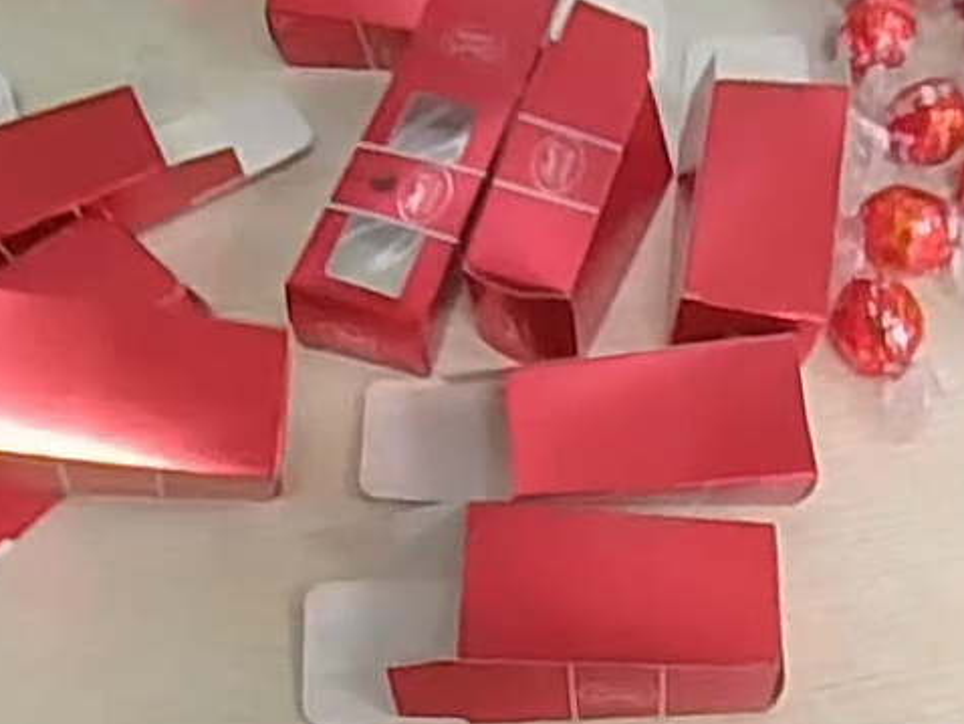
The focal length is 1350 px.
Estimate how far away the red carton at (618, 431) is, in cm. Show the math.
Opposite edges: (358, 425), (812, 425)
Real size: about 13.9 cm
Size in pixels = 812 - 358 = 454 px
Depth = focal length * real size / size in pixels = 1350 * 13.9 / 454 = 41.3 cm
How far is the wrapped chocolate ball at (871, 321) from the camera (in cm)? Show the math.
Opposite edges: (876, 275), (876, 379)
Real size: about 3.3 cm
Size in pixels = 379 - 275 = 104 px
Depth = focal length * real size / size in pixels = 1350 * 3.3 / 104 = 42.8 cm
